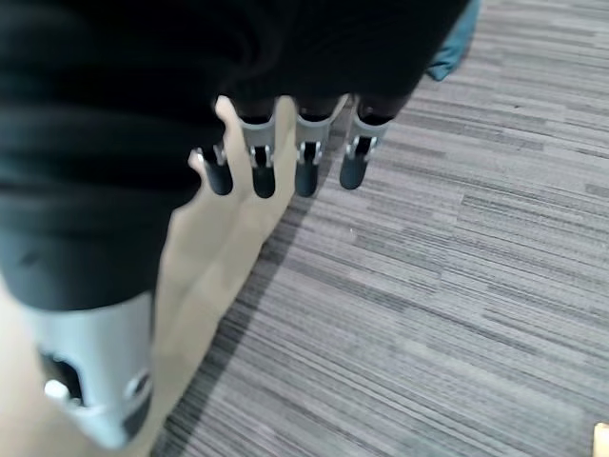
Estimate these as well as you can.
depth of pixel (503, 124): 29.3 inches
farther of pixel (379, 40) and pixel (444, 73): pixel (444, 73)
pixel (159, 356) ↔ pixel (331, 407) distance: 12.4 inches
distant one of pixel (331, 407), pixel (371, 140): pixel (331, 407)
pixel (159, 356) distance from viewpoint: 19.4 inches
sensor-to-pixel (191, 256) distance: 18.6 inches
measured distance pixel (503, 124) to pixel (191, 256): 31.5 inches
